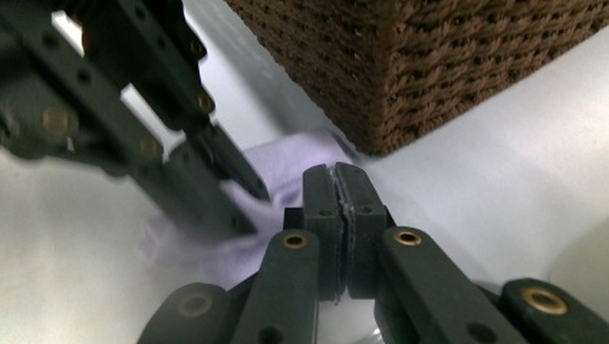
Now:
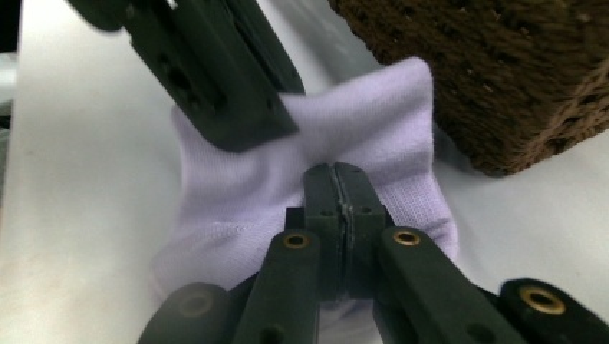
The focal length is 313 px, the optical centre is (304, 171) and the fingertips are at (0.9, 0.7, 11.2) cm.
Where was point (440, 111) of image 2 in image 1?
[332, 114]
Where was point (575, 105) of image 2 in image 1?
[401, 100]
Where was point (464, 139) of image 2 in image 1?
[349, 133]
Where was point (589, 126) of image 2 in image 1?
[432, 115]
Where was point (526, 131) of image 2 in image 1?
[374, 120]
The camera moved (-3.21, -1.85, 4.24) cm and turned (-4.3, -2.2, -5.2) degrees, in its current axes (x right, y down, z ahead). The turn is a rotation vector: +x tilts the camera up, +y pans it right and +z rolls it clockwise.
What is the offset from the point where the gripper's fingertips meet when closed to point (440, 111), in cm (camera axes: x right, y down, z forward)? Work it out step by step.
Match in image 1: (332, 114)
Lens distortion: small
Without the rotation = (332, 114) rotated by (4.3, 2.2, 5.2) degrees = (351, 92)
Disparity in x = 351 − 440 = -89 px
Pixels from centre = 351 − 304 = 47 px
Depth = (focal length × move right − pixels from centre × move ahead) / disparity = (313 × (-3.21) − 47 × 4.24) / (-89) = (-1004.73 − 199.28) / (-89) = -1204.01 / (-89) = 13.5 cm
Right of the camera = (x − centre x) × depth / focal length = (440 − 304) × 13.5 / 313 = 5.9 cm
Down from the camera = (y − centre y) × depth / focal length = (111 − 171) × 13.5 / 313 = -2.6 cm
From the fingertips = (right, down, depth) − fingertips = (5.9, -2.6, 13.5) − (0.9, 0.7, 11.2) = (5.0, -3.3, 2.3) cm
Would the fingertips close on that exact spot? no
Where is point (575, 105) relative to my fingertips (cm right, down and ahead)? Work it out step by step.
Match in image 1: (401, 100)
Lens distortion: small
Without the rotation = (401, 100) rotated by (4.3, 2.2, 5.2) degrees = (424, 84)
Disparity in x = 424 − 575 = -151 px
Pixels from centre = 424 − 304 = 120 px
Depth = (focal length × move right − pixels from centre × move ahead) / disparity = (313 × (-3.21) − 120 × 4.24) / (-151) = (-1004.73 − 508.8) / (-151) = -1513.53 / (-151) = 10.0 cm
Right of the camera = (x − centre x) × depth / focal length = (575 − 304) × 10.0 / 313 = 8.7 cm
Down from the camera = (y − centre y) × depth / focal length = (105 − 171) × 10.0 / 313 = -2.1 cm
From the fingertips = (right, down, depth) − fingertips = (8.7, -2.1, 10.0) − (0.9, 0.7, 11.2) = (7.8, -2.8, -1.2) cm
Would the fingertips close on that exact spot? no
